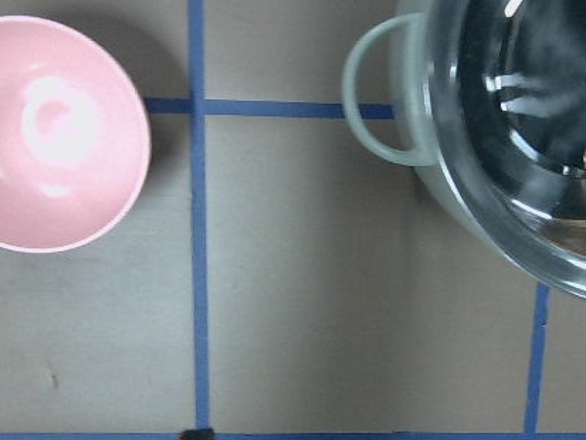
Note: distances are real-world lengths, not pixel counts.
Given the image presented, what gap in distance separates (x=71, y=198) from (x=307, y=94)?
6.52 inches

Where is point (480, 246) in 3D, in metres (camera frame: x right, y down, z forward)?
(0.130, 0.018, 0.445)

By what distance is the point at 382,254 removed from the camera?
0.450 meters

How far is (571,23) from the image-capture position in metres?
0.382

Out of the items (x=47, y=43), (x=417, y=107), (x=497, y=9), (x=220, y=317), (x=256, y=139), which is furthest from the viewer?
(x=220, y=317)

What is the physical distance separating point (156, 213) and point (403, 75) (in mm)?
211

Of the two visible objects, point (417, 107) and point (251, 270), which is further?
point (251, 270)

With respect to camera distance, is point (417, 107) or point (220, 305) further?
point (220, 305)

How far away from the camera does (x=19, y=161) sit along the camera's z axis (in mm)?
439

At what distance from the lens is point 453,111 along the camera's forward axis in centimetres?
29.8

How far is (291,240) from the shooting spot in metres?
0.452

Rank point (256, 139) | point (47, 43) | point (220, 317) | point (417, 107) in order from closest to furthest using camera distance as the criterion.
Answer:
point (417, 107) < point (47, 43) < point (256, 139) < point (220, 317)

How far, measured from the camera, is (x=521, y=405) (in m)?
0.470

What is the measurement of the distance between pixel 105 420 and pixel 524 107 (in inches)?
14.22

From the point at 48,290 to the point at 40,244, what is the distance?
71mm

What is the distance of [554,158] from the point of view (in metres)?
0.401

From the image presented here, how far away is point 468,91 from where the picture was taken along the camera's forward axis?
1.266ft

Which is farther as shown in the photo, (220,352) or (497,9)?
(220,352)

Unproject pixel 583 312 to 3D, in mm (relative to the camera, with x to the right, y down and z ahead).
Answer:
(207, 67, 452)

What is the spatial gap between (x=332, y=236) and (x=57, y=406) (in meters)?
0.230

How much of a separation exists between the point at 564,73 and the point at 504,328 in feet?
0.599

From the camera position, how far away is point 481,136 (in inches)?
15.49

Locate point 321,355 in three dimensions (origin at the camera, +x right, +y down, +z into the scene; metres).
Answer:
(0.020, 0.096, 0.469)
